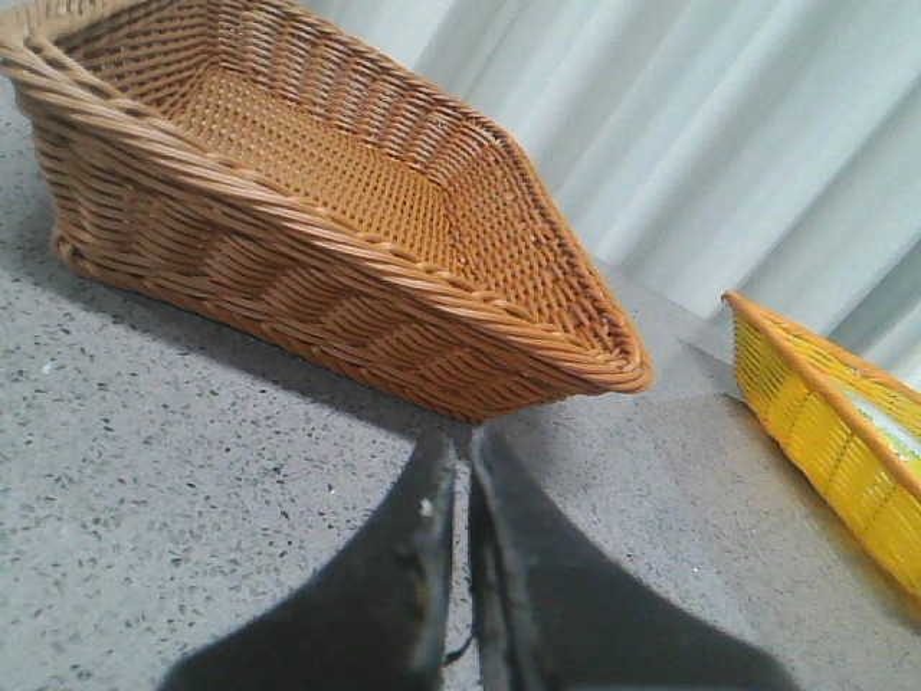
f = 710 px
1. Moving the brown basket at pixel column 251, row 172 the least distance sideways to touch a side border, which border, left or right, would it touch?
left
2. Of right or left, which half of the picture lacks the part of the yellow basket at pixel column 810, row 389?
left
